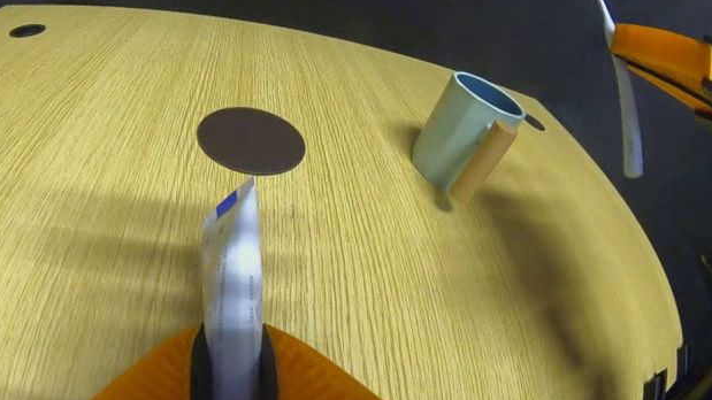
Report the depth value at pixel (4, 28). Give it in m. Roughly is fine. -> 0.28 metres
How far away does the cup at (464, 123) sit from the point where this was shot in m? Roughly is fine. -> 0.30 metres
Quick one: depth of the toothpaste at (232, 266) in m? Roughly is fine. -> 0.13 metres
Check if pixel (135, 182) is closer to camera than the coaster at (251, 141). -> yes
Please give distance of the cup at (464, 123) from the toothpaste at (232, 266). Give it in m. Roughly is fine. -> 0.24 metres
